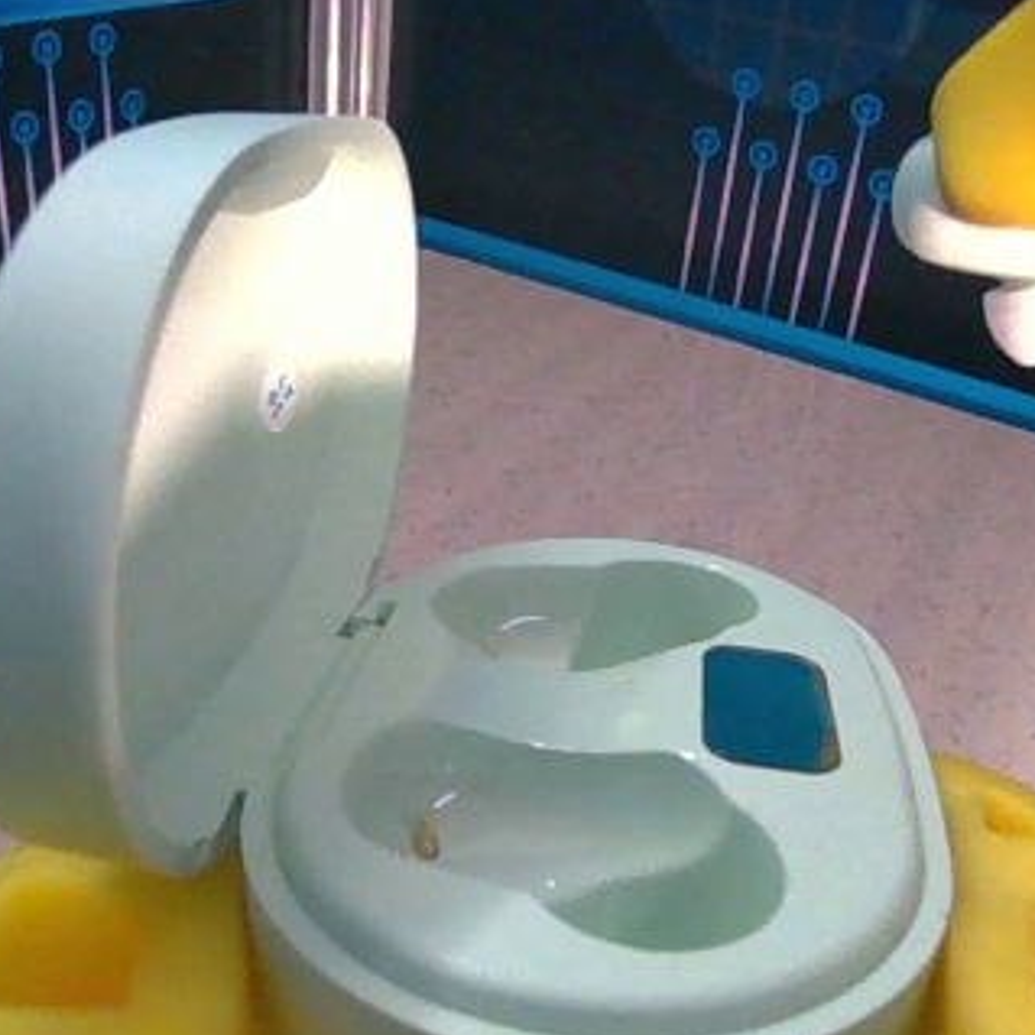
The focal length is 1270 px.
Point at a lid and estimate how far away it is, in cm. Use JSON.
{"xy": [180, 413], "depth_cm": 7.4}
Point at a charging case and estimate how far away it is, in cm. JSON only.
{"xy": [575, 809], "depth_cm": 7.3}
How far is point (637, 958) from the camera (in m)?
0.058
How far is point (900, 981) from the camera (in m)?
0.061
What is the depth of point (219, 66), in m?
0.766
